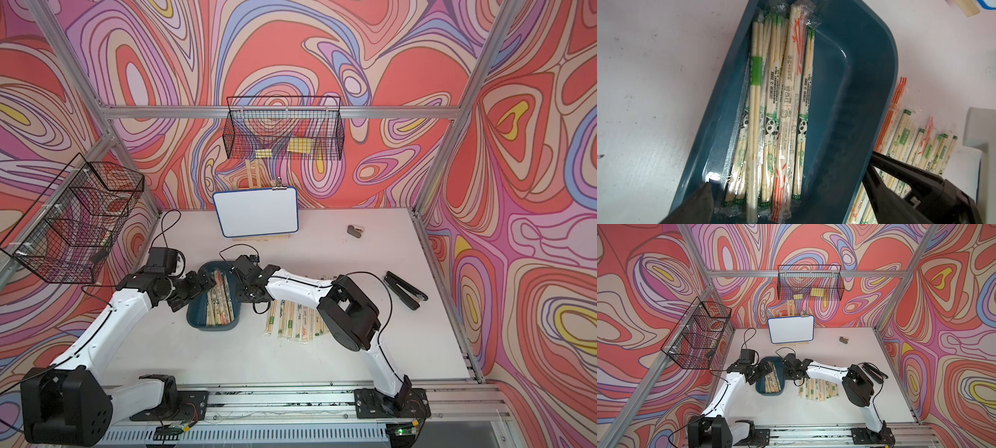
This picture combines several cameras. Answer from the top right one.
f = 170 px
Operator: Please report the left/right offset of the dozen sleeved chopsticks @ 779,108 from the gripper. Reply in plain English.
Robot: The horizontal offset in the image from the tool tip to the dozen sleeved chopsticks @ 779,108 is 13 mm left.
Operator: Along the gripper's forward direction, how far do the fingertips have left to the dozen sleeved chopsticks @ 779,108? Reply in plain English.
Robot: Along where the gripper points, the separation between its tips and the dozen sleeved chopsticks @ 779,108 is 110 mm.
